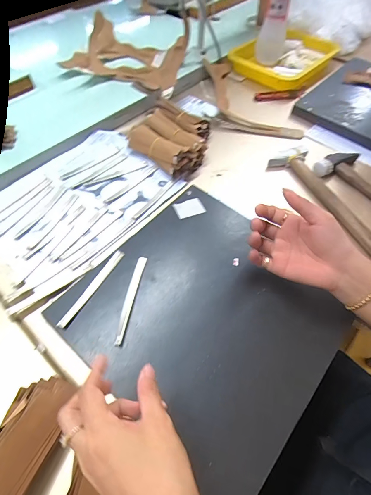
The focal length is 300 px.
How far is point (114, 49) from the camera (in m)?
0.634
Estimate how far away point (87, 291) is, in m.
0.386
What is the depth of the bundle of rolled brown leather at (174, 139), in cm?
56.4
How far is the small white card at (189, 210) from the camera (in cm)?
46.8
